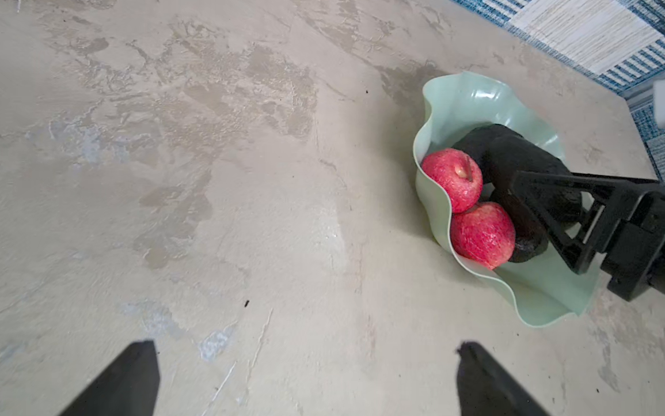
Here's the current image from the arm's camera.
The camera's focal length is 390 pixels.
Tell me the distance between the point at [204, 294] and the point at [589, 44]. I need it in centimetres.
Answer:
77.1 centimetres.
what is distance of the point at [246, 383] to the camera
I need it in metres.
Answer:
0.260 metres.
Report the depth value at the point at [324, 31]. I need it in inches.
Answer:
15.6 inches.
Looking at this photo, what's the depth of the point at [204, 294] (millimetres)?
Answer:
260 millimetres.
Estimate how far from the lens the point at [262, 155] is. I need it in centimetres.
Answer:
31.3 centimetres.
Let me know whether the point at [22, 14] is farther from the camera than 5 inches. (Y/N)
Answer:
Y.
